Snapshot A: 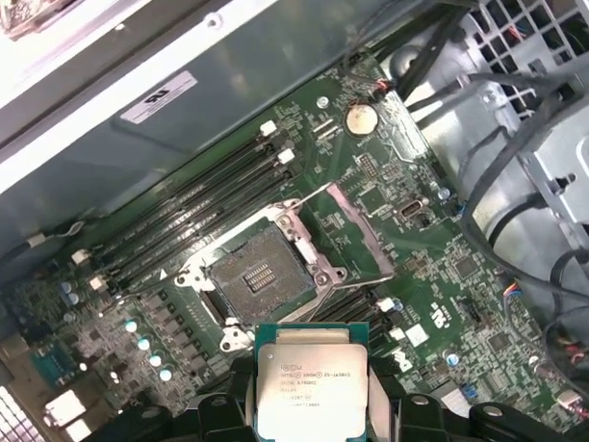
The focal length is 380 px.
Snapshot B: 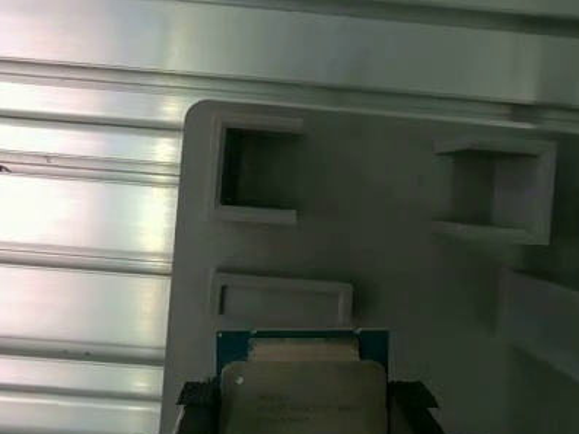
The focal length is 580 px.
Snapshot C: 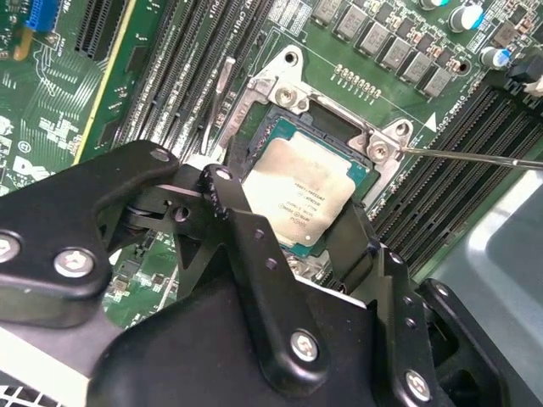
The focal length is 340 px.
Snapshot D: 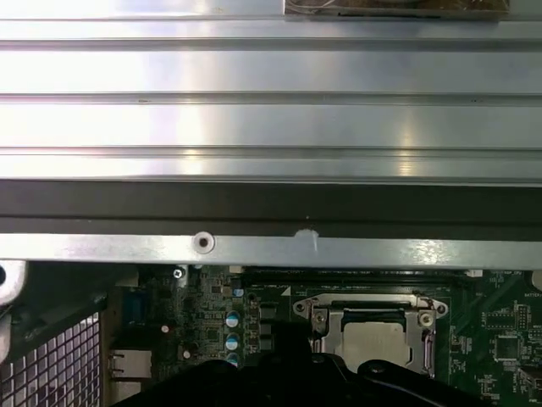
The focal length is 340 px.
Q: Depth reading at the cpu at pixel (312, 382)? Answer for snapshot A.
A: 142 millimetres
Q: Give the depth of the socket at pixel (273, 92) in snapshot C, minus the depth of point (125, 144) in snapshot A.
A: -33 millimetres
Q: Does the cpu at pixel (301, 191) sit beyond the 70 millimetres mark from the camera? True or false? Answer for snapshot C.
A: true
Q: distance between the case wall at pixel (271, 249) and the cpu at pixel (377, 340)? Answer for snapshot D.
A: 177 millimetres
